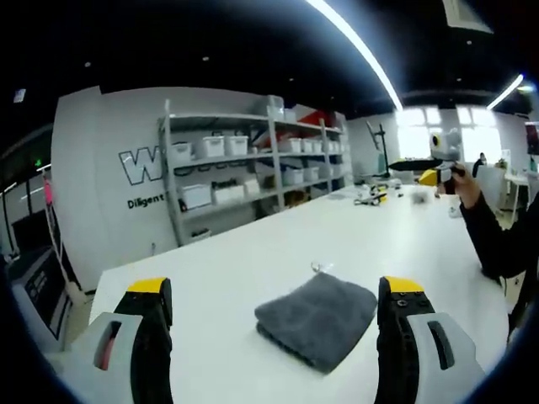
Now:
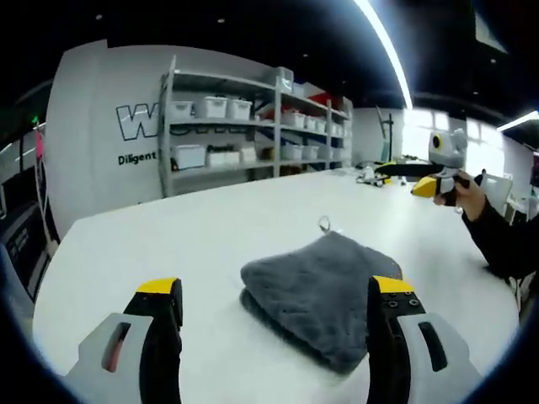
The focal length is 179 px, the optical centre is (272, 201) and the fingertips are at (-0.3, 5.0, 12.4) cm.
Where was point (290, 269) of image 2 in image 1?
[287, 307]
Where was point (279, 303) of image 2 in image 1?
[280, 329]
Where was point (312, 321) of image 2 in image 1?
[301, 338]
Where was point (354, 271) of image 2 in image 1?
[335, 304]
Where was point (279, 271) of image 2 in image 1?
[279, 309]
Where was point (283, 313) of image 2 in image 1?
[283, 336]
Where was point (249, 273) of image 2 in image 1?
[260, 313]
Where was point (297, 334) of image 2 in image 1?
[292, 347]
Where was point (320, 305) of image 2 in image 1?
[307, 328]
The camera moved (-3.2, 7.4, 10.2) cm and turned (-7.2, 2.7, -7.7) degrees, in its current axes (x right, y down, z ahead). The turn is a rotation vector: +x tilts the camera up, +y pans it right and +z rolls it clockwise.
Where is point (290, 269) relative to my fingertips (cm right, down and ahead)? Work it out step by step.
Same point in image 1: (287, 307)
Lens distortion: large, but it mostly cancels out here
Corrected for the turn = (287, 307) rotated by (7.2, -2.7, 7.7) degrees = (266, 279)
Shift in x = 266 - 290 = -24 px
Pixels from centre = 266 - 272 = -6 px
Depth = (focal length × move right - pixels from centre × move ahead) / shift = (179 × (-3.2) - (-6) × 10.2) / (-24) = (-572.8 - (-61.2)) / (-24) = -511.6 / (-24) = 21.3 cm
Right of the camera ≈ 2.2 cm
Down from the camera ≈ 8.5 cm
Offset = (right, down, depth) - fingertips = (2.2, 8.5, 21.3) - (-0.3, 5.0, 12.4) = (2.5, 3.5, 8.9) cm
If I closed now, would that point be between the fingertips? no
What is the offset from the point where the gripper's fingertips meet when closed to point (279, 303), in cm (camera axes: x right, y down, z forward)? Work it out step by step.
Same point in image 1: (280, 329)
Lens distortion: too large to triangulate
Estimated depth ≈ 16.4 cm
Right of the camera ≈ 0.7 cm
Down from the camera ≈ 10.5 cm
Offset = (right, down, depth) - fingertips = (0.7, 10.5, 16.4) - (-0.3, 5.0, 12.4) = (1.0, 5.5, 4.0) cm
If I closed now, would that point be between the fingertips? no
